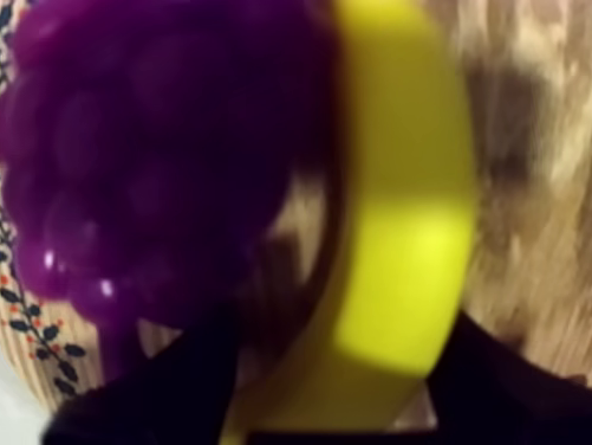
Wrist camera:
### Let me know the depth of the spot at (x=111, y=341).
About 134 millimeters from the camera.

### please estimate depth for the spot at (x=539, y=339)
Roughly 145 millimeters.

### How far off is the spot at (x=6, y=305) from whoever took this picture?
Approximately 133 millimeters.

